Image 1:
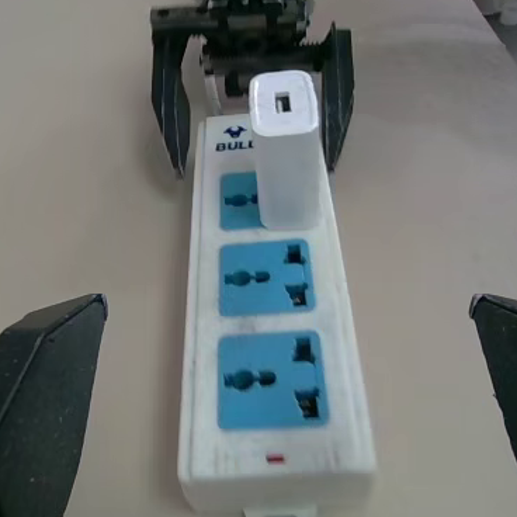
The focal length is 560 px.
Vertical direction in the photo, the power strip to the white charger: up.
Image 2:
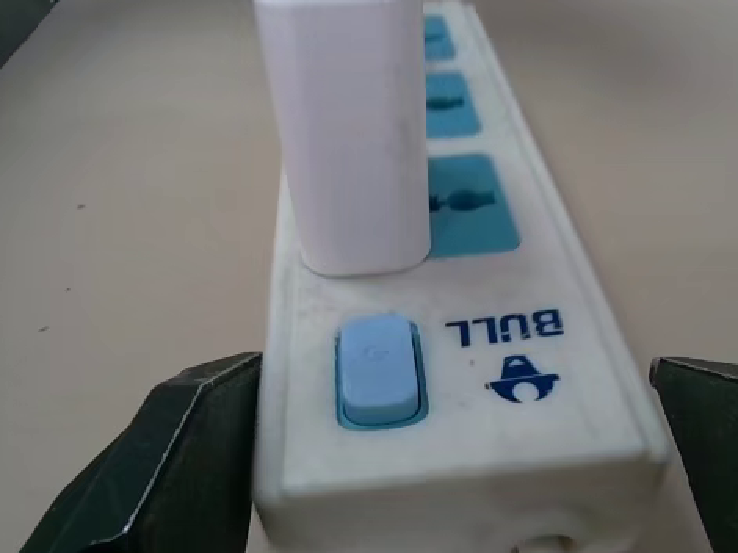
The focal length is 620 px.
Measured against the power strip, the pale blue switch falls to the left in the image.
